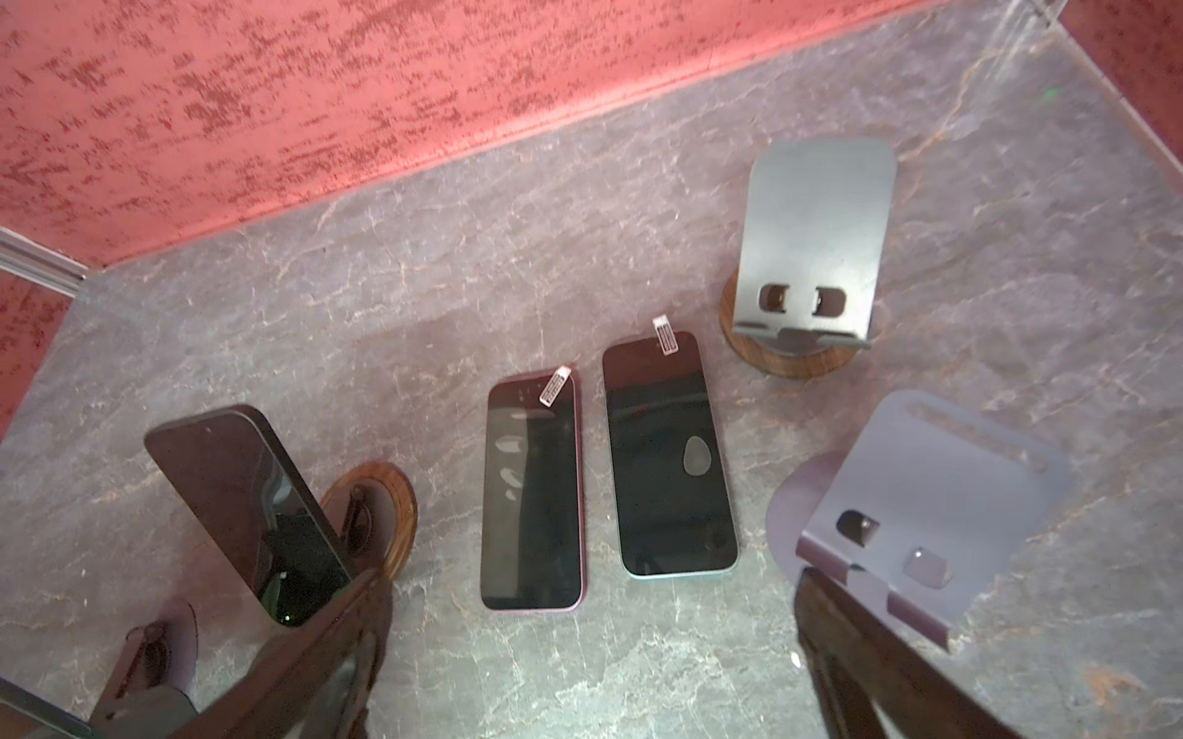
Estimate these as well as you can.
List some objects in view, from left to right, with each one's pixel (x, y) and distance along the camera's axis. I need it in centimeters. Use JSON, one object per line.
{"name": "black smartphone", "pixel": [228, 465], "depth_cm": 22.6}
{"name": "black smartphone", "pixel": [532, 545], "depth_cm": 27.3}
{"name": "black smartphone", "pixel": [674, 513], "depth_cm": 25.6}
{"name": "gray metal phone stand", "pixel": [798, 303], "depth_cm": 23.1}

